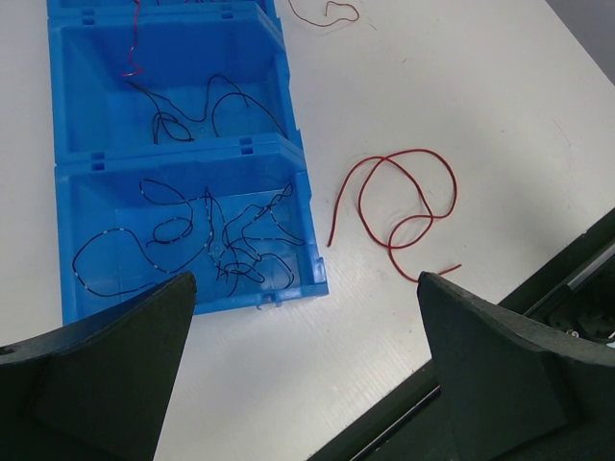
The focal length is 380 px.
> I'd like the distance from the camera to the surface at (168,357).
Approximately 12.0 cm.
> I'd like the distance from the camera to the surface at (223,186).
Approximately 42.8 cm.
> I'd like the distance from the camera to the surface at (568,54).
Approximately 58.5 cm.
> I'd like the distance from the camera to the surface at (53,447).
Approximately 7.0 cm.
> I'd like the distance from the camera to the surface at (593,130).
Approximately 56.3 cm.
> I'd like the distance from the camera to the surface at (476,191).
Approximately 51.4 cm.
